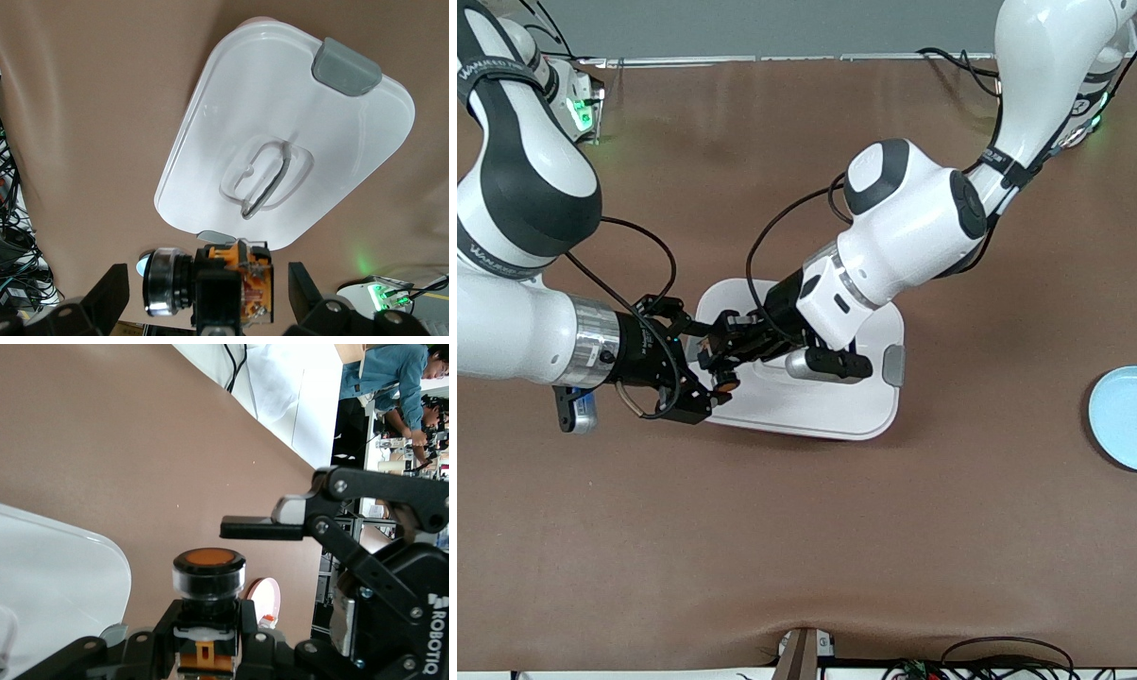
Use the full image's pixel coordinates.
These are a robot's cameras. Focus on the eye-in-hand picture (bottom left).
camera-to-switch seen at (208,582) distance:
5.0 in
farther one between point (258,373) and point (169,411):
point (258,373)
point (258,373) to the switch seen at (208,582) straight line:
29.9 in
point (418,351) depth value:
69.4 in
